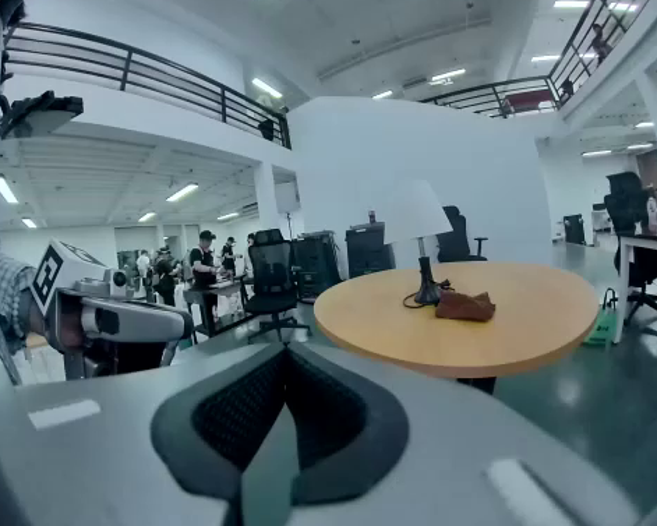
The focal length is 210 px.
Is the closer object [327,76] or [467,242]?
[467,242]

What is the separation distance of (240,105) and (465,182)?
11.790ft

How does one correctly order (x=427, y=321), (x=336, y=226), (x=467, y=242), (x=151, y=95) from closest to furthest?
(x=427, y=321), (x=151, y=95), (x=467, y=242), (x=336, y=226)

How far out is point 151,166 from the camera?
7.040 feet

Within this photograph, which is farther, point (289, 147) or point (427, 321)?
point (289, 147)

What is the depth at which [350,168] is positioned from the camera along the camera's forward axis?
10.592ft

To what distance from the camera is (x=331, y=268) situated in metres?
3.094

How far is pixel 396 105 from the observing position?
274.1 cm

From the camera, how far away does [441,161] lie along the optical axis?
8.839 ft

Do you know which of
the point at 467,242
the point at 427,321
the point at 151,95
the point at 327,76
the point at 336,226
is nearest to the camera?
the point at 427,321

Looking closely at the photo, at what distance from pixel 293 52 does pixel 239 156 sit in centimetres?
412.0

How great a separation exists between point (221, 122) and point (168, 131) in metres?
0.838

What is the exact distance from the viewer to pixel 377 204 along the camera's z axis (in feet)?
10.303

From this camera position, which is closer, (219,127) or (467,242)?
(219,127)

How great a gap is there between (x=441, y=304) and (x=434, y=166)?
9.548ft

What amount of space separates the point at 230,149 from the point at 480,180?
346.3cm

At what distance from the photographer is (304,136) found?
3504 mm

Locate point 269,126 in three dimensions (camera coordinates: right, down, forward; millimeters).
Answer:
(-1030, -2567, 3357)

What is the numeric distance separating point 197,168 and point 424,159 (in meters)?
3.638

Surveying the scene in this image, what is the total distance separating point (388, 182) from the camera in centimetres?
301.7

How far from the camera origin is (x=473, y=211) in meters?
2.661

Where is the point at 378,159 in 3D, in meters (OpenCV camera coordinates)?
(0.809, -1.555, 3.019)

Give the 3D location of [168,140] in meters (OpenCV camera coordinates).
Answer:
(-1.746, -1.359, 1.678)
